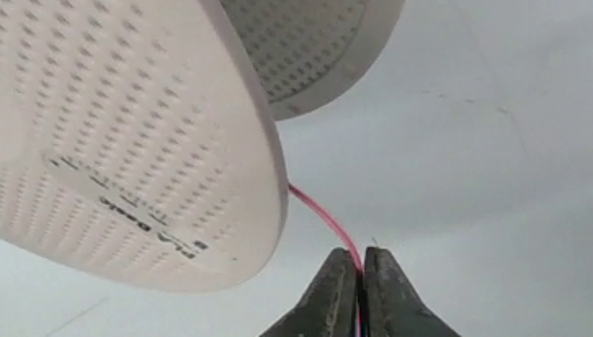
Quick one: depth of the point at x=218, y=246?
The z-distance from the camera to the point at x=218, y=246 is 15.3 centimetres.
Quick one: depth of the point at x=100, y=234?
The z-distance from the camera to the point at x=100, y=234 is 17.6 centimetres.
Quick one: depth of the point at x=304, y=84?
The z-distance from the camera to the point at x=304, y=84 is 19.6 centimetres.
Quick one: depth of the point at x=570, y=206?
The z-distance from the camera to the point at x=570, y=206 is 34.8 centimetres.
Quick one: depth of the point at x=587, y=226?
The z-distance from the camera to the point at x=587, y=226 is 34.2 centimetres.
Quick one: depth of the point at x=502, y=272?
The z-distance from the camera to the point at x=502, y=272 is 34.1 centimetres.
